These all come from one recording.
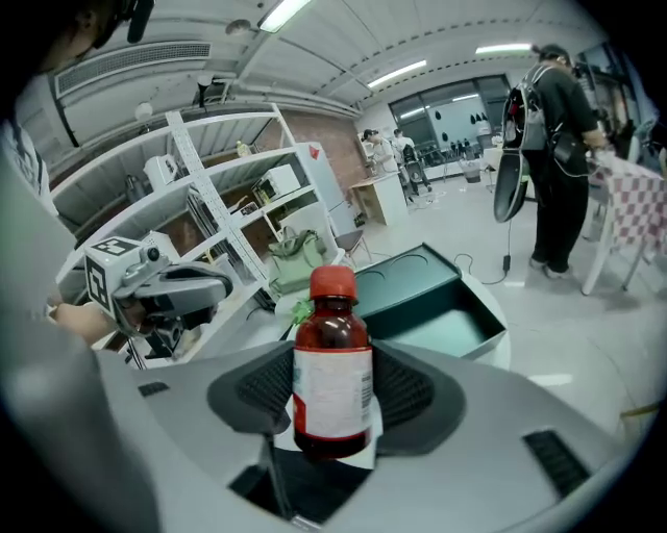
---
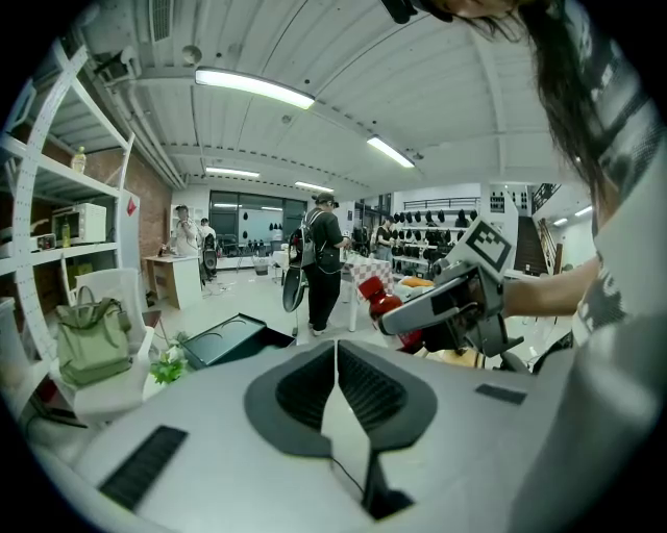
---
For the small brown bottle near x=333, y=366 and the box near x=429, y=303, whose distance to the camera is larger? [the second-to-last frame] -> the box
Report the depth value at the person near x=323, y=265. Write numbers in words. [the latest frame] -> fifty-seven inches
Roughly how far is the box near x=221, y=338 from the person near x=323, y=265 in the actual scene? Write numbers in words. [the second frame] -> forty-four inches
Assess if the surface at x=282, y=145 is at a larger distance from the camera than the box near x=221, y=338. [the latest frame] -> yes
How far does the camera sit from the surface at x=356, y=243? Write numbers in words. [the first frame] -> fifty-five inches
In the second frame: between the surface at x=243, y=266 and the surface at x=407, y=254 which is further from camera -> the surface at x=243, y=266
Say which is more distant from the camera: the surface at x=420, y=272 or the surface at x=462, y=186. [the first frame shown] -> the surface at x=462, y=186
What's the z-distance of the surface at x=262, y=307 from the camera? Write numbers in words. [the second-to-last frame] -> sixty-three inches
